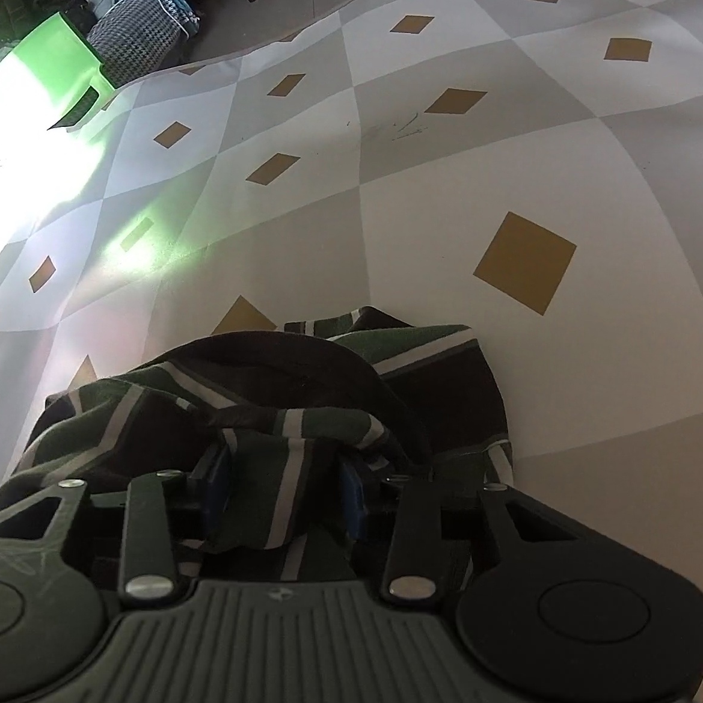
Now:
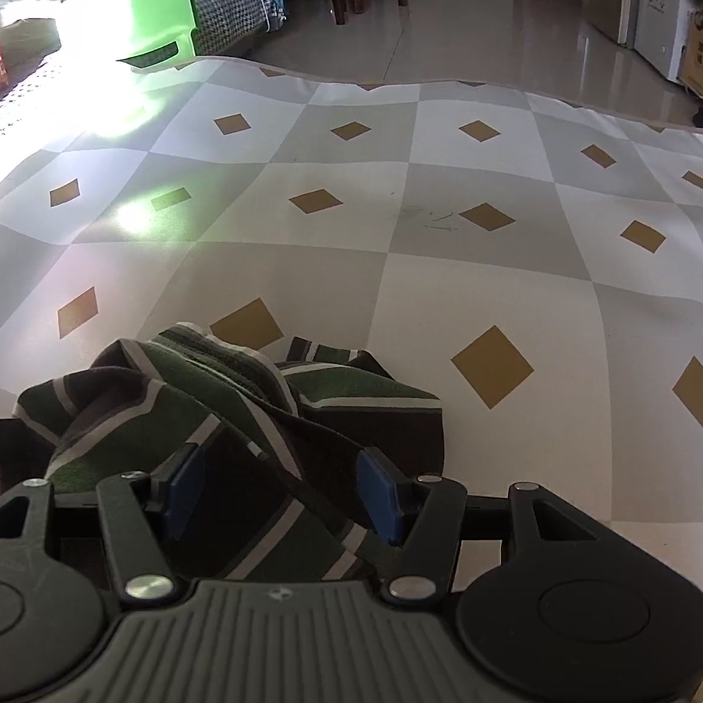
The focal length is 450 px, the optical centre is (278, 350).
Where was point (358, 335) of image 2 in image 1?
[357, 289]
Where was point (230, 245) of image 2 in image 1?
[198, 253]
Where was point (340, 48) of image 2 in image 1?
[262, 21]
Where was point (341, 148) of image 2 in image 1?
[283, 105]
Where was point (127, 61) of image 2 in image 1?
[58, 124]
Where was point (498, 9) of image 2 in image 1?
out of view
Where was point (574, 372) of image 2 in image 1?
[623, 228]
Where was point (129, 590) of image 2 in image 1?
on the gripper
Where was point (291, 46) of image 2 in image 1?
[217, 40]
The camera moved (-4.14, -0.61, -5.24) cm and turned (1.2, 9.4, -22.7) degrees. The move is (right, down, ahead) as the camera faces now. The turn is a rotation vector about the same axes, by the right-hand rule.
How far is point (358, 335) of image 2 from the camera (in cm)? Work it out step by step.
Same point in image 1: (357, 289)
Lens distortion: small
Corrected for the turn = (357, 289) rotated by (-1.2, -9.4, 22.7) degrees = (299, 320)
Disparity in x = 299 - 358 = -59 px
Pixels from centre = 299 - 278 = 21 px
Depth = (focal length * move right - pixels from centre * move ahead) / disparity = (450 * (-4.14) - 21 * (-5.24)) / (-59) = (-1863 - (-110.04)) / (-59) = -1752.96 / (-59) = 29.7 cm
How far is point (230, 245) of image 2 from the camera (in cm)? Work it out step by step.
Same point in image 1: (198, 253)
Lens distortion: small
Corrected for the turn = (198, 253) rotated by (-1.2, -9.4, 22.7) degrees = (166, 221)
Disparity in x = 166 - 230 = -64 px
Pixels from centre = 166 - 278 = -112 px
Depth = (focal length * move right - pixels from centre * move ahead) / disparity = (450 * (-4.14) - (-112) * (-5.24)) / (-64) = (-1863 - 586.88) / (-64) = -2449.88 / (-64) = 38.3 cm
